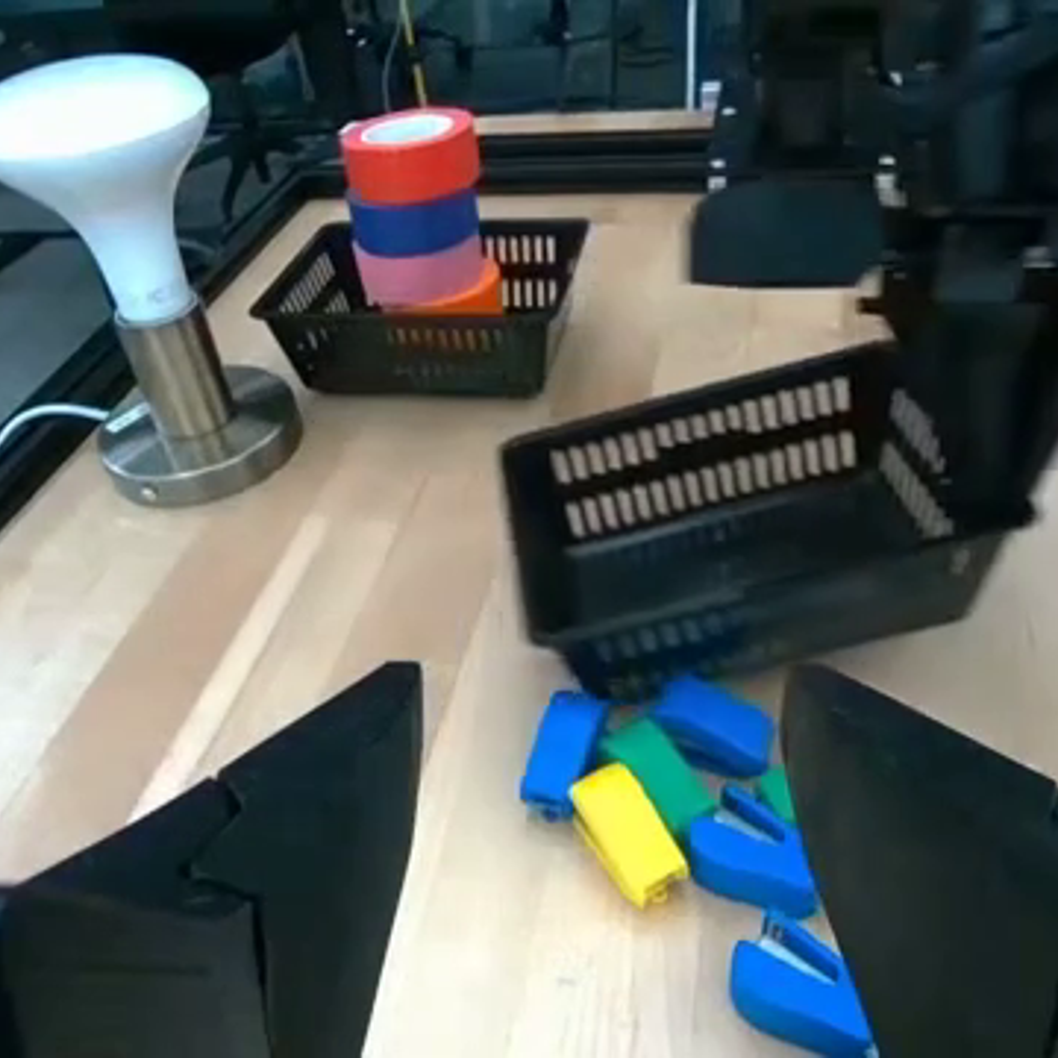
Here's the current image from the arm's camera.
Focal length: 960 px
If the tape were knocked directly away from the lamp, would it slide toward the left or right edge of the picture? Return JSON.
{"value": "right"}

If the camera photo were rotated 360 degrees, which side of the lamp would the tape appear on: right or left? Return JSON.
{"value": "right"}

